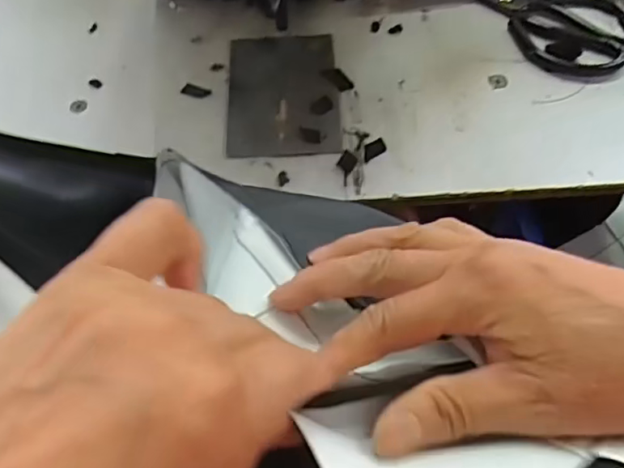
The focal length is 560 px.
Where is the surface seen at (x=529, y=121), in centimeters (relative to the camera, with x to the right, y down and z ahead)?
(17.4, -9.1, 45.9)

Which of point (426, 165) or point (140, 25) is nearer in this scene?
point (426, 165)

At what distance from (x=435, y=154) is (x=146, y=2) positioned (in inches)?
13.03

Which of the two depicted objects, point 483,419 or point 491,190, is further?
point 491,190

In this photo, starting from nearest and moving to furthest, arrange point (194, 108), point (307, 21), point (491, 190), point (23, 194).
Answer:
point (23, 194)
point (491, 190)
point (194, 108)
point (307, 21)

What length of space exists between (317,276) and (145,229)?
0.098 metres

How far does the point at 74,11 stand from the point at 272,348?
1.681ft

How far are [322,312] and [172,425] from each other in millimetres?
147

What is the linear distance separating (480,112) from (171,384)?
401 millimetres

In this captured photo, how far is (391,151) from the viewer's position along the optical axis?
441 millimetres

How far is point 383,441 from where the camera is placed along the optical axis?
7.50 inches

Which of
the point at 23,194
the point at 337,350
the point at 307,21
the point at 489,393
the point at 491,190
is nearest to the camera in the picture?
the point at 489,393

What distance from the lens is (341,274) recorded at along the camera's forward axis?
0.238 meters

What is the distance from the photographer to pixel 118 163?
1.264 ft

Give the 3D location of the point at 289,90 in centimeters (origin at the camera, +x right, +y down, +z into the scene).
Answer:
(-2.0, -12.3, 47.4)

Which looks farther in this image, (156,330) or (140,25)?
(140,25)

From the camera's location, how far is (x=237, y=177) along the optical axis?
0.429 meters

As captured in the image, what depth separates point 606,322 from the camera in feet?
0.610

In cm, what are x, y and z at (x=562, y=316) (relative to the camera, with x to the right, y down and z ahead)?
(8.3, 2.8, 19.1)

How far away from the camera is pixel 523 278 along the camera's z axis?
0.655 feet

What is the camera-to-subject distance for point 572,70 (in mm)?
485

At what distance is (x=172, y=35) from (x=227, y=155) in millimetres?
162

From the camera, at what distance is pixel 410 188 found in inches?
16.57
